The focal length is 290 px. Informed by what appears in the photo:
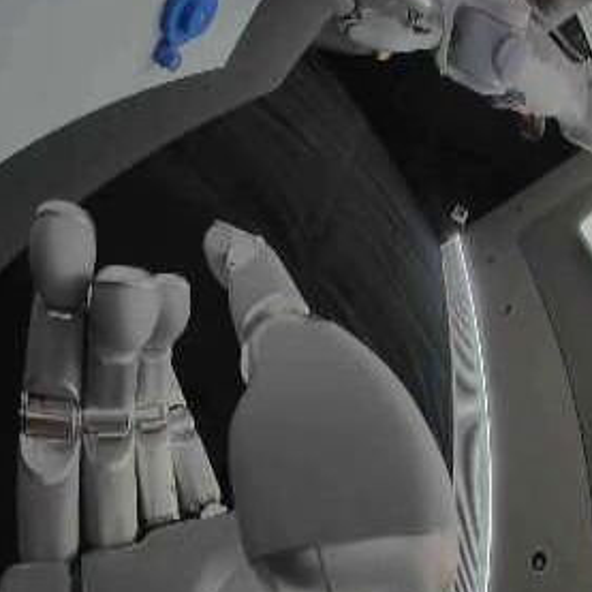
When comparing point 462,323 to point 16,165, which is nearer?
point 16,165

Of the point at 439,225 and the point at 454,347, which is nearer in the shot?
the point at 454,347

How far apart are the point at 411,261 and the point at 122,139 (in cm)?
196.2

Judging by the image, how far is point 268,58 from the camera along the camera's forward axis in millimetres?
491

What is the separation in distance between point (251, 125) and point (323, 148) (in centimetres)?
55.7

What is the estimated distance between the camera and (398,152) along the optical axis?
9.441 feet

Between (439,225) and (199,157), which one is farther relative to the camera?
(439,225)

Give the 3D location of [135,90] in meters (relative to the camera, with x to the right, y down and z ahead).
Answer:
(-0.132, -0.153, 0.210)

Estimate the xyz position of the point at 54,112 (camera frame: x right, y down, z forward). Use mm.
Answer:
(-152, -108, 136)

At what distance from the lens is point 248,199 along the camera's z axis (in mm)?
993

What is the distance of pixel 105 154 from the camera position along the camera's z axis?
248mm

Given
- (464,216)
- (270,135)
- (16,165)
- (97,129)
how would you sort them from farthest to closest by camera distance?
(464,216) → (270,135) → (97,129) → (16,165)

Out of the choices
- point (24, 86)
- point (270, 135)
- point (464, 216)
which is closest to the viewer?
point (24, 86)

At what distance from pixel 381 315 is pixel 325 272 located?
1.268ft

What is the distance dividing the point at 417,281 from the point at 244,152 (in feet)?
4.457

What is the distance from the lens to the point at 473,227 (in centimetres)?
281.6

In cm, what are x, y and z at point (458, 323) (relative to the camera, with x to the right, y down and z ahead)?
(125.0, 13.2, 207.8)

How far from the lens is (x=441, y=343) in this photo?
188.9 cm

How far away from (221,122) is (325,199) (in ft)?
1.858

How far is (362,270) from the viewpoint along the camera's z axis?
4.511 ft

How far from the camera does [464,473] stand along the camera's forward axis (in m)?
1.337

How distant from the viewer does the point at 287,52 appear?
558mm

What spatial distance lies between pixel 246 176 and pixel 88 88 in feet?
2.976
